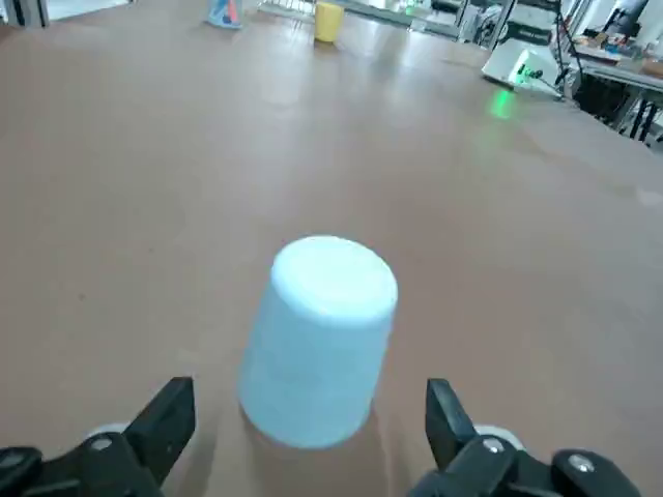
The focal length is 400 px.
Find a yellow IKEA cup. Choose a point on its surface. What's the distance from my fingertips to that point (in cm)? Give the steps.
Where the fingertips would meet: at (312, 384), depth ≈ 15.6 cm
Yellow IKEA cup: at (327, 30), depth ≈ 107.6 cm
Forward = object depth − fingertip depth = 107.6 − 15.6 = 92.0 cm
Right of the fingertips ≈ -0.6 cm
Down from the fingertips ≈ -65.4 cm
Straight-line distance = √(forward² + right² + down²) = √(92.0² + (-0.6)² + (-65.4)²) = 112.9 cm
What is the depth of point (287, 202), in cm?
37.2
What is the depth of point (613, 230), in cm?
48.3
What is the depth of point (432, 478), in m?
0.08
